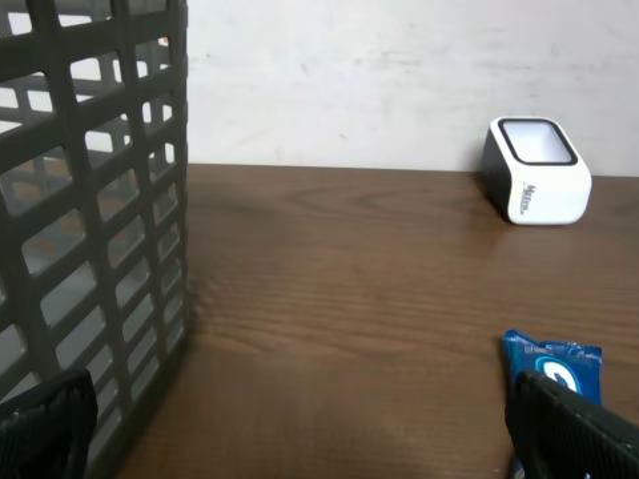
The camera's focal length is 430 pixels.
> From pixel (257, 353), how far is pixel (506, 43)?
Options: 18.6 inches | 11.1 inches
18.6 inches
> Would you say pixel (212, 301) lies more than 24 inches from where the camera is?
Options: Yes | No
No
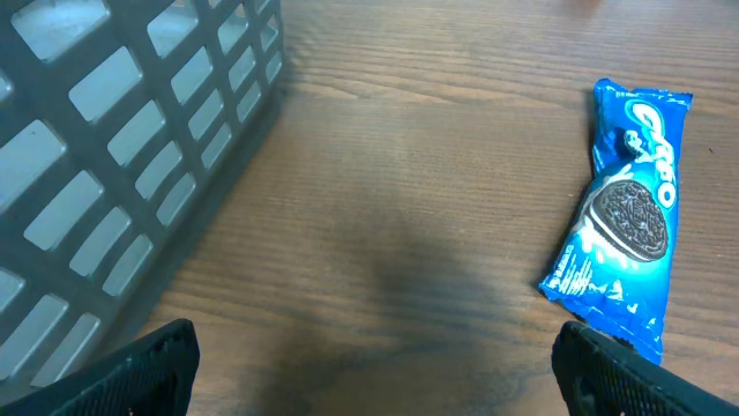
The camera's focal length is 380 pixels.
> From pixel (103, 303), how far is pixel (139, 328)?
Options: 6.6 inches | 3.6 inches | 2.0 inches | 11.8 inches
2.0 inches
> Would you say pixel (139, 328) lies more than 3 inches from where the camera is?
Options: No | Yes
Yes
